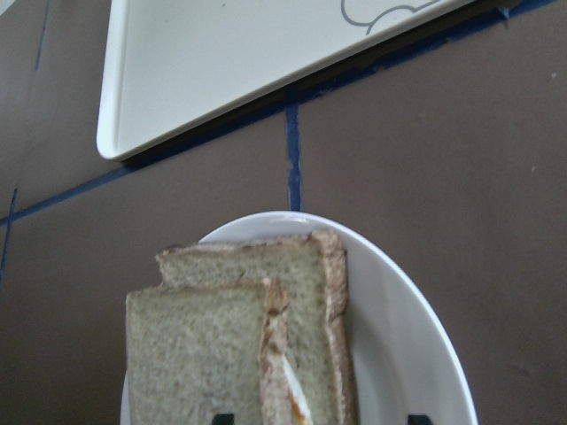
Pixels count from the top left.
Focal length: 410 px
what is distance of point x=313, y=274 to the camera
0.181 m.
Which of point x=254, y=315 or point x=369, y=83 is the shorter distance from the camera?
Point x=254, y=315.
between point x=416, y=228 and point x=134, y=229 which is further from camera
Point x=134, y=229.
